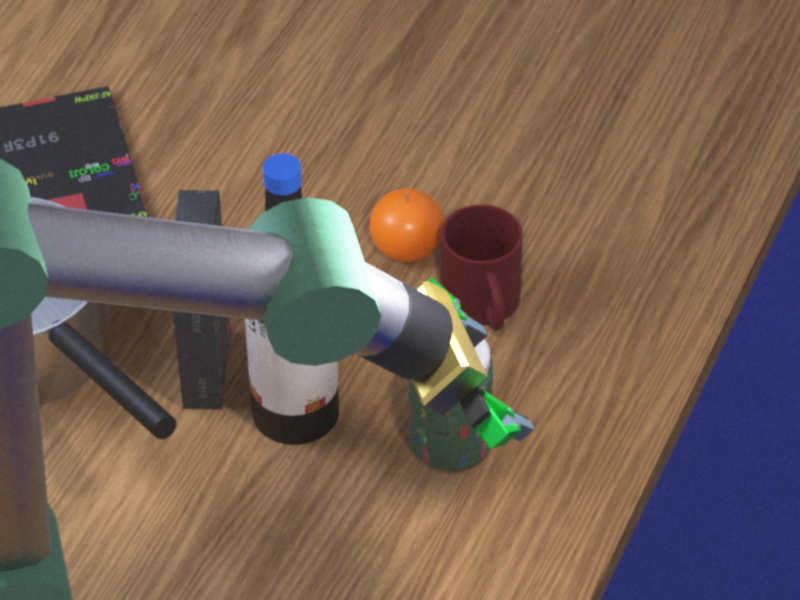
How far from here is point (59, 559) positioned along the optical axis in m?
2.107

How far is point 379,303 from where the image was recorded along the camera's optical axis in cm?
196.1

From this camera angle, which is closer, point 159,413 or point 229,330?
point 159,413

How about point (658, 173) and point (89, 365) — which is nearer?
point (89, 365)

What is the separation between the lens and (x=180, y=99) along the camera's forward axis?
2.701m

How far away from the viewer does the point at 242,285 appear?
6.246 feet

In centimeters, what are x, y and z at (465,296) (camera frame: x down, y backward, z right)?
(-0.3, -247.6, 5.8)

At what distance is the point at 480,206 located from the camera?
97.90 inches

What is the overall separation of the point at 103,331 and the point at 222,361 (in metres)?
0.112

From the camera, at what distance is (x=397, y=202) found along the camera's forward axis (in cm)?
251.9

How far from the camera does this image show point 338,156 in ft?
8.683

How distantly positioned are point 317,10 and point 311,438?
21.89 inches

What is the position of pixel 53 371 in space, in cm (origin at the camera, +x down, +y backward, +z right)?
(6.2, -241.7, -30.0)

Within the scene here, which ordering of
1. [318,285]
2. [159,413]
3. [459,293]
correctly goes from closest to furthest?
[318,285] → [159,413] → [459,293]

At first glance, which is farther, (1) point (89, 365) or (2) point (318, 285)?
(1) point (89, 365)

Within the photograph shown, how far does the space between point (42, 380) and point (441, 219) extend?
1.282 ft

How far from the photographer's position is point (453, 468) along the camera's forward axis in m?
2.380

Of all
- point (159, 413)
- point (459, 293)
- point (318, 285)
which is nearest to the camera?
point (318, 285)

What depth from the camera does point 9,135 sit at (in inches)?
104.27

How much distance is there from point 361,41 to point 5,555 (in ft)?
2.825

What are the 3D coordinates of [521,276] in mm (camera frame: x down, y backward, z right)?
(-21, -2540, 110)

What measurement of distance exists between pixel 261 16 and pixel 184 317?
52.6 cm

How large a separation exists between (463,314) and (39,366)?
0.466 m
